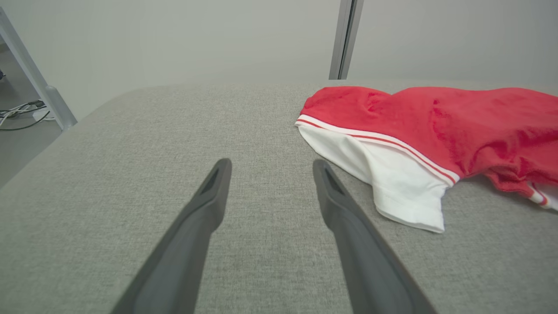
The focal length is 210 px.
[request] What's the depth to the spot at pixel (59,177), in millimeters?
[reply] Somewhere near 217mm.
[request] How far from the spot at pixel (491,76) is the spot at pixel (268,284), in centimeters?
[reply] approx 96.3cm
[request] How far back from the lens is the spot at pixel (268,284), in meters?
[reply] About 0.134m.
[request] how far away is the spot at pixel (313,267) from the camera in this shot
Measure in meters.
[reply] 0.141m, roughly.
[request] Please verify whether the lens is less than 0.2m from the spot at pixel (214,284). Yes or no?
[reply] yes
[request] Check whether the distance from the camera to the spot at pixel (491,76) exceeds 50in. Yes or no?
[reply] no
